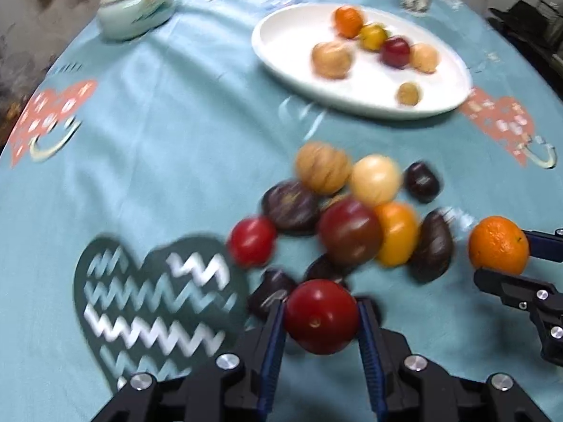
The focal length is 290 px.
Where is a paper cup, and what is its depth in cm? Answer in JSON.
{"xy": [411, 0], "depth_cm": 38.9}
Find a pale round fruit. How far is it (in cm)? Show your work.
Location: (376, 175)
Edge pixels: (354, 165), (396, 193)
Size in pixels = sqrt((396 - 354)^2 + (193 - 165)^2) = 50 px
Actual size ≈ 3.6 cm
Depth = focal length * actual size / size in pixels = 290 * 3.6 / 50 = 20.9 cm
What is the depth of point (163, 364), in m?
0.15
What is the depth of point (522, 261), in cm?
14.9
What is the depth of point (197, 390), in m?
0.06
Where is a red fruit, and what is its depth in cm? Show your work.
Location: (321, 318)
Edge pixels: (296, 341), (346, 291)
Size in pixels = sqrt((346 - 296)^2 + (341 - 291)^2) = 71 px
Actual size ≈ 2.8 cm
Depth = focal length * actual size / size in pixels = 290 * 2.8 / 71 = 11.4 cm
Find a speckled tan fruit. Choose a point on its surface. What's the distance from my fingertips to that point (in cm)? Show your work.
Where the fingertips would meet: at (319, 308), depth ≈ 13.1 cm
Speckled tan fruit: at (321, 166), depth ≈ 19.2 cm
Ahead = object depth - fingertip depth = 19.2 - 13.1 = 6.1 cm
Right of the fingertips ≈ 0.1 cm
Down from the fingertips ≈ -7.9 cm
Straight-line distance = sqrt(ahead^2 + right^2 + down^2) = sqrt(6.1^2 + 0.1^2 + (-7.9)^2) = 10.0 cm
